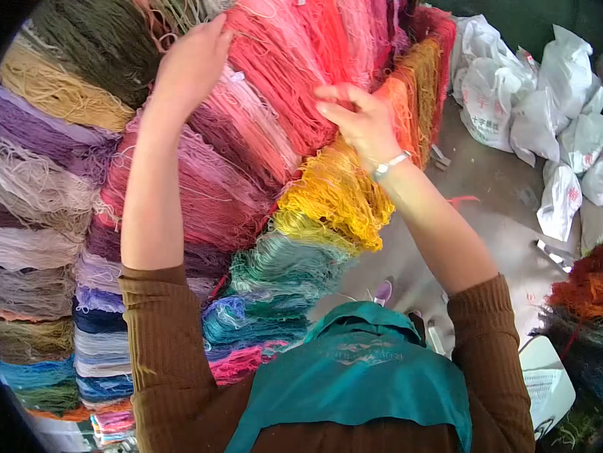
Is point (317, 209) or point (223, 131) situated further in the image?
point (317, 209)

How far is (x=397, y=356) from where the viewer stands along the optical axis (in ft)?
0.759

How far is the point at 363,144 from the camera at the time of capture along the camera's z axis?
0.250 meters

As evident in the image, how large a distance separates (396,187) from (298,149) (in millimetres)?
231

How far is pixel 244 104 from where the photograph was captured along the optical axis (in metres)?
0.296

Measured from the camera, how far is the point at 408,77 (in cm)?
39.4

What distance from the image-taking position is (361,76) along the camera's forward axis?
0.430m

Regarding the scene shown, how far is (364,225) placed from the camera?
0.568m

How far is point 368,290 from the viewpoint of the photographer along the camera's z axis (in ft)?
4.238

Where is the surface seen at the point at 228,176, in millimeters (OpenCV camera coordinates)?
(-128, -86, 386)

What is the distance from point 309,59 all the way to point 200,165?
23.4 centimetres

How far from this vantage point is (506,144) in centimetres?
92.7

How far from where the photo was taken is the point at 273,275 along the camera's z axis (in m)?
0.466

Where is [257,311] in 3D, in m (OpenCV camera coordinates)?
(-0.104, 0.197, 0.512)

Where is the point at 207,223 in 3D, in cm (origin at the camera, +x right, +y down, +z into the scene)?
(-16.5, -0.5, 38.2)

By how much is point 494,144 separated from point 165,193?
5.269 ft

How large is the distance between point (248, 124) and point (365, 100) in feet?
0.595

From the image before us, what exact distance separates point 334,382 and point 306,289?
0.422 m

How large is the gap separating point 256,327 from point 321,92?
53.8cm
